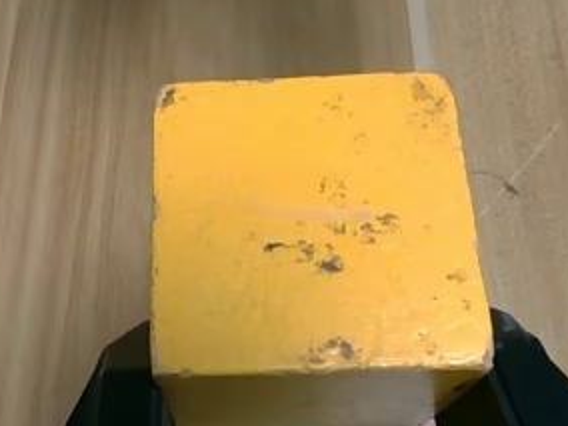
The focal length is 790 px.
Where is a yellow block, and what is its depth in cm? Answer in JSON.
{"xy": [321, 301], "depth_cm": 9.4}
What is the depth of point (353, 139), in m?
0.102
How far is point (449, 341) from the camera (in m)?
0.092
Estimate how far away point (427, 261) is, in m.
0.096
